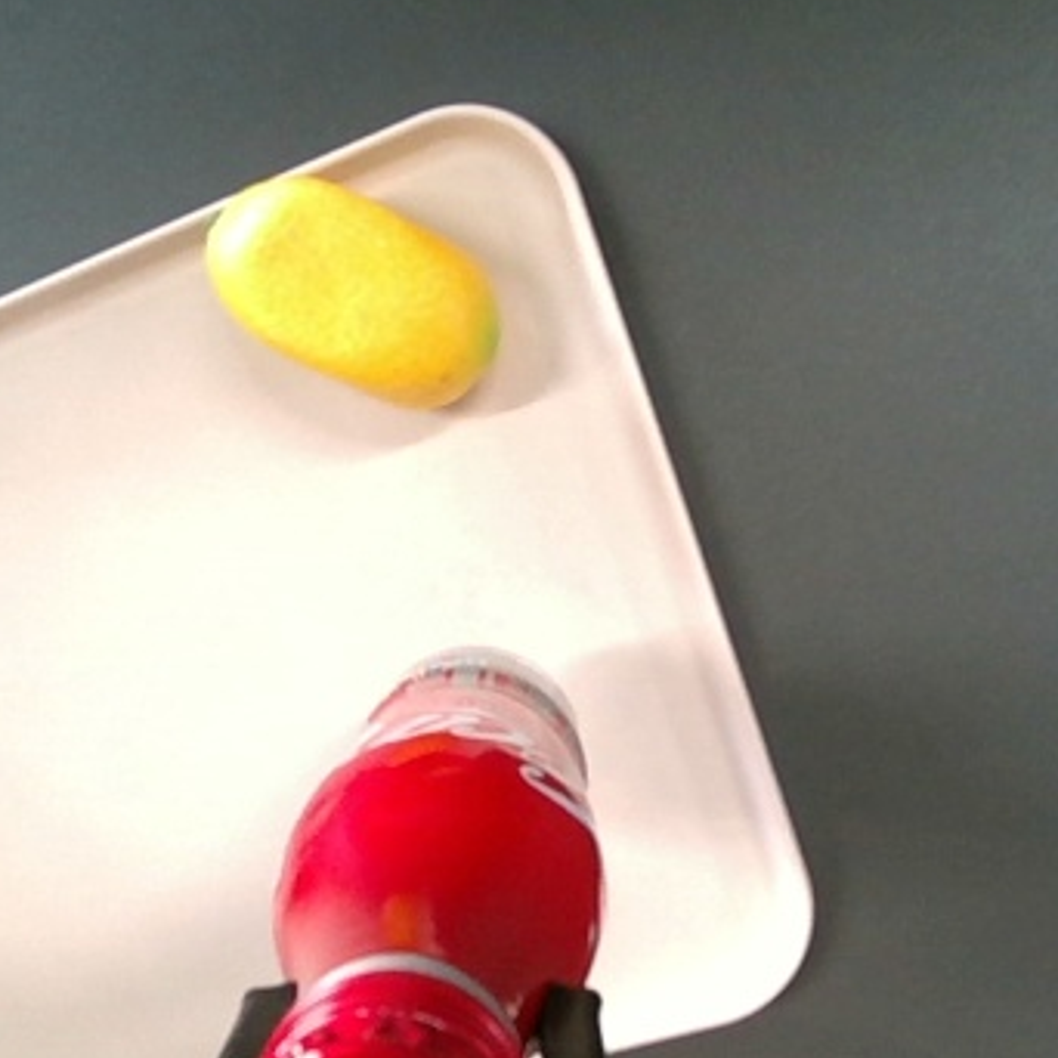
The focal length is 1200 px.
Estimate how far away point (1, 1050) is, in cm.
38.5
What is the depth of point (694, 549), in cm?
33.2
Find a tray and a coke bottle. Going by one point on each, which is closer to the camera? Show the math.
Tray: pixel (72, 573), depth ≈ 36.9 cm
Coke bottle: pixel (443, 883), depth ≈ 13.8 cm
Depths: 13.8 < 36.9
Answer: coke bottle
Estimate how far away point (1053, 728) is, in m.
0.322
